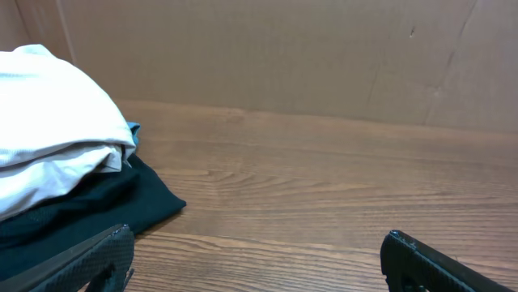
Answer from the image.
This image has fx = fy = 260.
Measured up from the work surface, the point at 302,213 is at 0.0 cm.
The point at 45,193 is 7.9 cm above the work surface.
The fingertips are 16.6 cm off the work surface.
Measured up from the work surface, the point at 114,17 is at 17.5 cm.
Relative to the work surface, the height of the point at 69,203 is 6.1 cm.
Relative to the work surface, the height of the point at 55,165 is 9.8 cm.
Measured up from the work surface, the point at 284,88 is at 5.7 cm.
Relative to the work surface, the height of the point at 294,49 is 14.1 cm.
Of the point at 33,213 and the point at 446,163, the point at 33,213 is higher.
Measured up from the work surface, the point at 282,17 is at 20.0 cm.
